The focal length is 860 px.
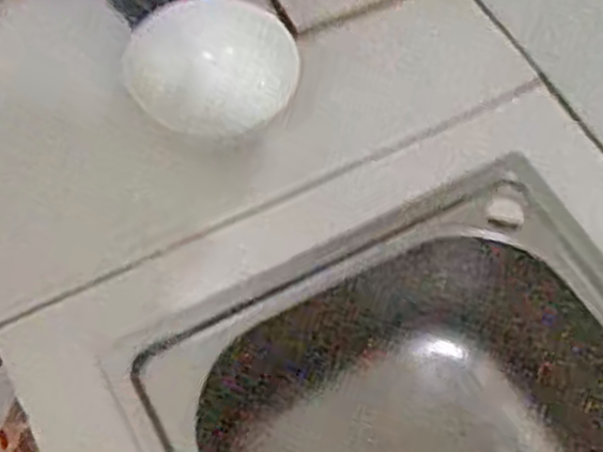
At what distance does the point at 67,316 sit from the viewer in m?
0.644

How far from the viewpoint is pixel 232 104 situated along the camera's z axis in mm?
736

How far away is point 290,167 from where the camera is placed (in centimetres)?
72.0

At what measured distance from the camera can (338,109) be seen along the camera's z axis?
0.750 metres

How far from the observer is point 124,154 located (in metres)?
0.686

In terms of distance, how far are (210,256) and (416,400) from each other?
0.269 meters

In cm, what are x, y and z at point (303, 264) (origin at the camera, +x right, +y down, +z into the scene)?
(0.1, 3.1, 68.2)

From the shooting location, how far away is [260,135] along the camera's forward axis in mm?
731

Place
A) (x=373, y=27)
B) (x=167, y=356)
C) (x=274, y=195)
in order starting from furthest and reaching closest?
(x=373, y=27)
(x=274, y=195)
(x=167, y=356)

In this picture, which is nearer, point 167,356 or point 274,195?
point 167,356

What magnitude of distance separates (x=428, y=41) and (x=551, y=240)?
22.7 cm

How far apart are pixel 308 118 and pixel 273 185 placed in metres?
0.072

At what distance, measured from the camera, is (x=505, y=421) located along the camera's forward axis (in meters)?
0.810

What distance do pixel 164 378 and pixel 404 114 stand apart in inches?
12.15

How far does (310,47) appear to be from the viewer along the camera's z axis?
788 mm

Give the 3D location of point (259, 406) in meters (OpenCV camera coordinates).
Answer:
(-0.033, 0.140, 0.663)

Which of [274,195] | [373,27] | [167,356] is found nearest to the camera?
[167,356]

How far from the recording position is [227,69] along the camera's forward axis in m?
0.746

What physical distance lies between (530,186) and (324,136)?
17.7cm

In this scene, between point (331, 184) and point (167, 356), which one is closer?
point (167, 356)

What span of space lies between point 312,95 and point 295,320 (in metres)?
0.205

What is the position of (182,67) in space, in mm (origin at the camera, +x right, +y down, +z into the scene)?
(-100, -133, 728)

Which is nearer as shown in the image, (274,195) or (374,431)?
(274,195)
